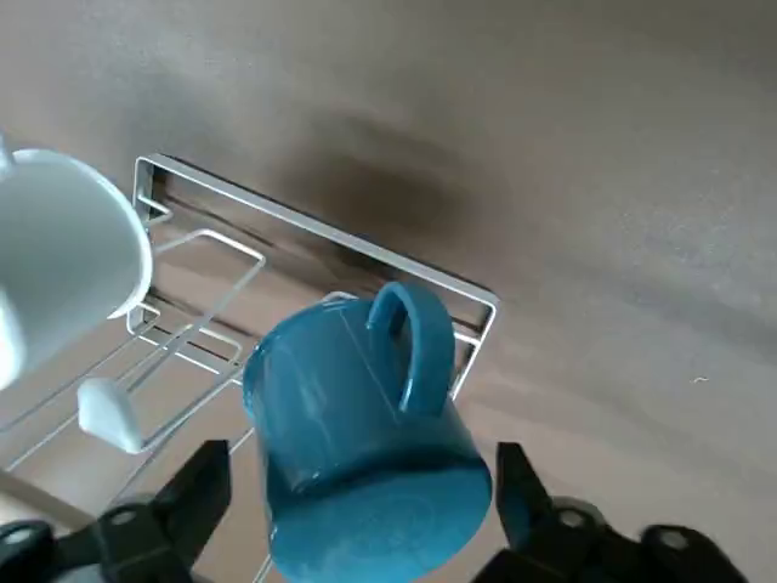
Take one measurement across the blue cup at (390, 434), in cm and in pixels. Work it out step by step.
True size ≈ 5.9 cm
Edge pixels: (261, 457), (460, 422)
Apparent size = √((460 - 261)² + (457 - 422)²) = 202 px
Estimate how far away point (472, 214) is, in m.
0.246
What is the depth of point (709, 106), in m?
0.200
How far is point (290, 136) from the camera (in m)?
0.257
